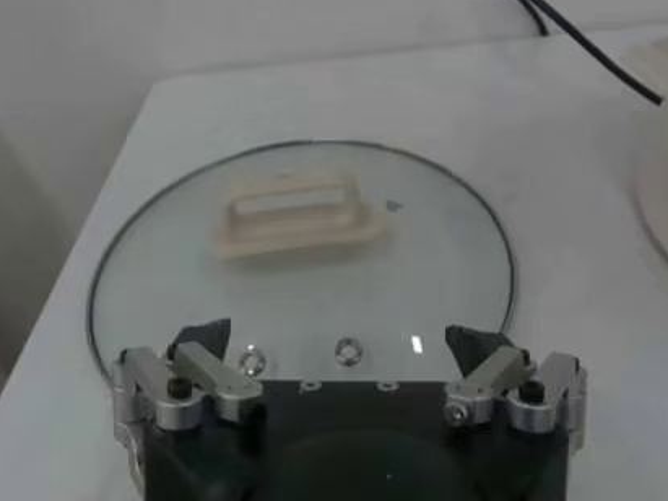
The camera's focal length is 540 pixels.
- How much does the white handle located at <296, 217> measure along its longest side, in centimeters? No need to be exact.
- 9cm.
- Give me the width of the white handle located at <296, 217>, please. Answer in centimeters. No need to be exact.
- Around 4cm, I'd say.
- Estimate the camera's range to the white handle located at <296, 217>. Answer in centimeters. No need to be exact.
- I'd say 33cm.
